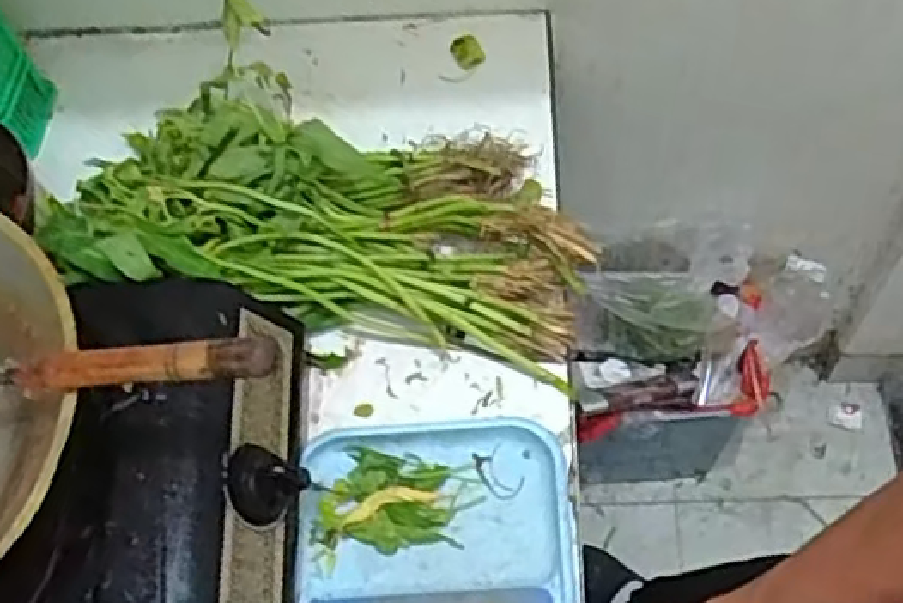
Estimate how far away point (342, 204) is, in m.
0.70
